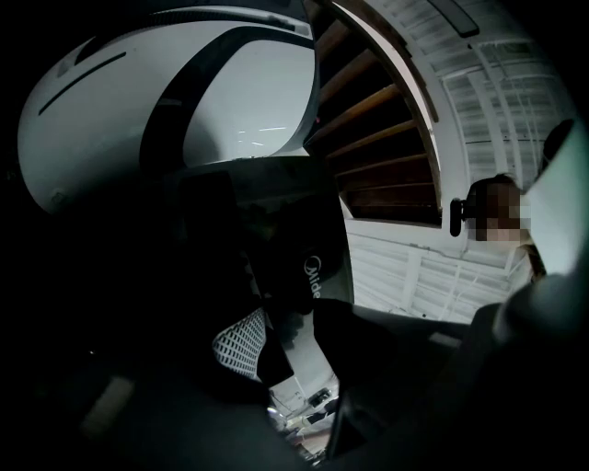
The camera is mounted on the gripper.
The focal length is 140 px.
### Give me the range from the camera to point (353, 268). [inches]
107.2 inches

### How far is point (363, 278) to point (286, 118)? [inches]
116.4 inches

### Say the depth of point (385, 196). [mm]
1466 millimeters

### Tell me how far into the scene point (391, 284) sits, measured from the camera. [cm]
197.2 centimeters

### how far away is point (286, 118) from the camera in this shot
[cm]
28.7 centimeters

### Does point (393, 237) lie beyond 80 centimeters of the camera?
yes

